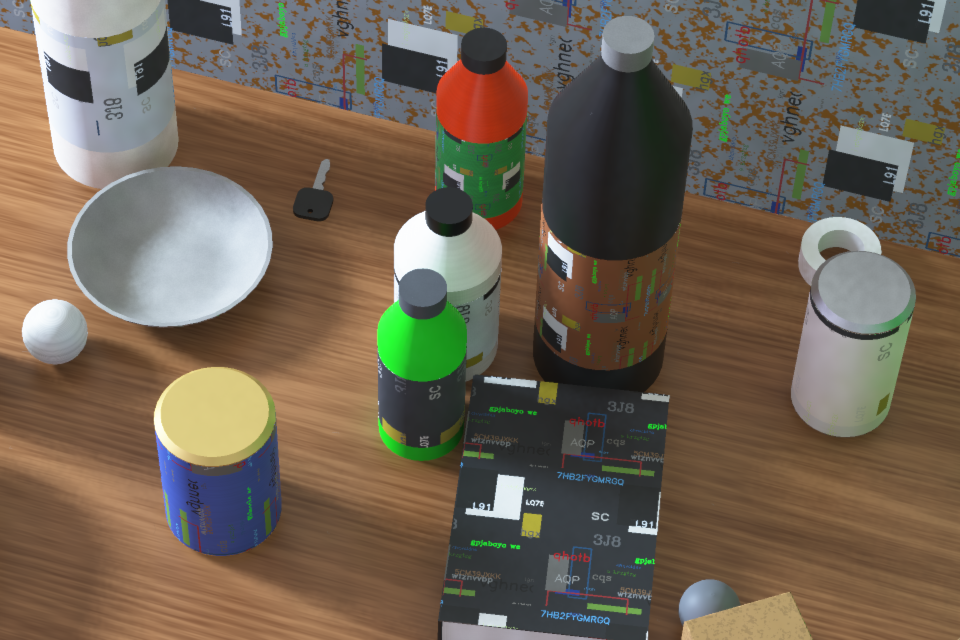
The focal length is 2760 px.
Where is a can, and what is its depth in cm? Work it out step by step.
Location: (219, 460)
Edges: (160, 469), (278, 454)
Size in pixels = sqrt((278 - 160)**2 + (469 - 454)**2) = 119 px
Actual size ~ 7.3 cm
Distance = focal length * actual size / size in pixels = 2760 * 7.3 / 119 = 169.3 cm
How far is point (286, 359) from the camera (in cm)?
183.9
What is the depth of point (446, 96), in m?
1.826
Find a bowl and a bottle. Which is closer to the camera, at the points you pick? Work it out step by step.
Bowl: at (169, 246), depth ~ 188.9 cm
Bottle: at (611, 217), depth ~ 166.5 cm
Comparison: 166.5 < 188.9
Closer: bottle
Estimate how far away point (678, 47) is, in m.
2.115
